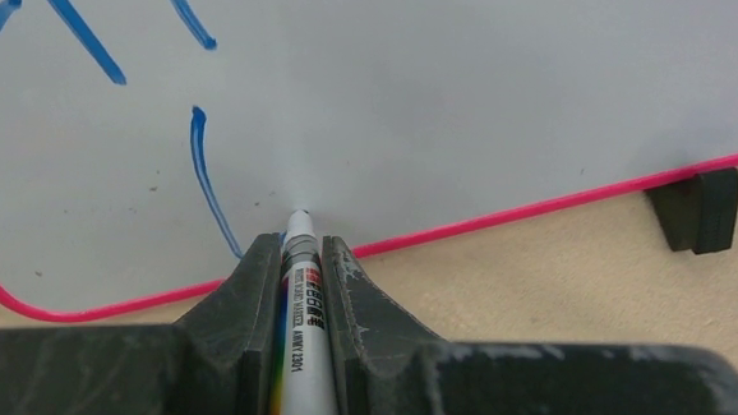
Input: To grasp the black clip, what opening width is needed?
1) 8 millimetres
2) 26 millimetres
3) 5 millimetres
4) 15 millimetres
Output: 2) 26 millimetres
Input: how far apart the black clip at 693,202 and the board at 127,45
1) 192 millimetres
2) 110 millimetres
3) 336 millimetres
4) 587 millimetres
Output: 1) 192 millimetres
Input: Could you estimate how far the board is from the camera?
1) 143 millimetres
2) 66 millimetres
Output: 1) 143 millimetres
Input: Which of the black clip and the fresh blue stroke at 198,32 is the camera farther from?
1) the fresh blue stroke
2) the black clip
Output: 2) the black clip
